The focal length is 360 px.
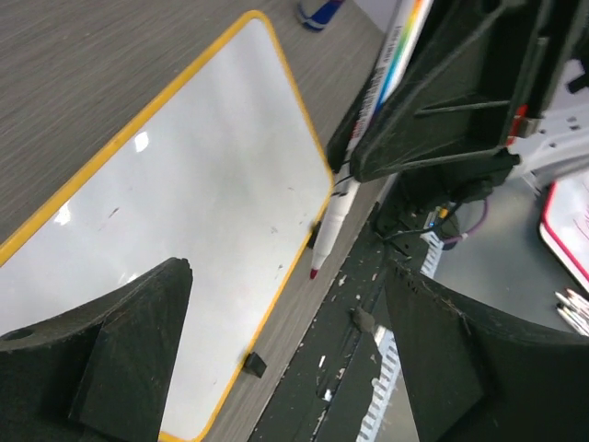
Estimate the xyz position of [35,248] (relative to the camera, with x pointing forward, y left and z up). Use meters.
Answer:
(0.175, 0.127, -0.012)

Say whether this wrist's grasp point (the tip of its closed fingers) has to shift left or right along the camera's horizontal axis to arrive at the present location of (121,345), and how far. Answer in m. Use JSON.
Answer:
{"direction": "left", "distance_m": 0.039}

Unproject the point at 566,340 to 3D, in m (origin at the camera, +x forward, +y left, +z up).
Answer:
(0.063, -0.048, -0.021)

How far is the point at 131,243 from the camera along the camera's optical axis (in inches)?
8.61

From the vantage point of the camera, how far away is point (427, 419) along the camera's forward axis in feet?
0.342

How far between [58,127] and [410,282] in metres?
0.347

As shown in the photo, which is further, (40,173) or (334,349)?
(334,349)

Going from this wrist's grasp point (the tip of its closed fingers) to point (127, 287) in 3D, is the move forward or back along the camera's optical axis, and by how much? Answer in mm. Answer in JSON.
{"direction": "back", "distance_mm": 41}

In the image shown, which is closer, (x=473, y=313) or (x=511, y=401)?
(x=511, y=401)

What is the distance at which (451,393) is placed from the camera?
3.50 inches

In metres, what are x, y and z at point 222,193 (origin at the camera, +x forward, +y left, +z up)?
(0.279, 0.056, 0.022)

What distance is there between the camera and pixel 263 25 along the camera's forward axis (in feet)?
0.967

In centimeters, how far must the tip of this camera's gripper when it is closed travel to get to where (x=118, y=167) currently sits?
12.4

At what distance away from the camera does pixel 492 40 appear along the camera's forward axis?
0.496ft

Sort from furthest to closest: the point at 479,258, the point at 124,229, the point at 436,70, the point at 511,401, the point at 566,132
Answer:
the point at 479,258 → the point at 566,132 → the point at 124,229 → the point at 436,70 → the point at 511,401

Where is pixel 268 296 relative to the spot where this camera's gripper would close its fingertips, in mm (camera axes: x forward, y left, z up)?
(192, 22, -51)

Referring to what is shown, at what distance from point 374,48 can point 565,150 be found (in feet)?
1.144

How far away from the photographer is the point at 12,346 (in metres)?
0.062

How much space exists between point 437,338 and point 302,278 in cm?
30.9

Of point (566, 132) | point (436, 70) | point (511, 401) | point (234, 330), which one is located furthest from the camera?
point (566, 132)

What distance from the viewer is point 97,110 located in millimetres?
349

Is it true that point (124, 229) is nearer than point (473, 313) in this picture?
No

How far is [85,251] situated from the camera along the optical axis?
0.196 meters

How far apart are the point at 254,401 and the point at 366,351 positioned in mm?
142

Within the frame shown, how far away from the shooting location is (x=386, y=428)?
39.2 centimetres

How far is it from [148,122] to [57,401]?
186 millimetres

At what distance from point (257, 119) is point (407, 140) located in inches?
7.04
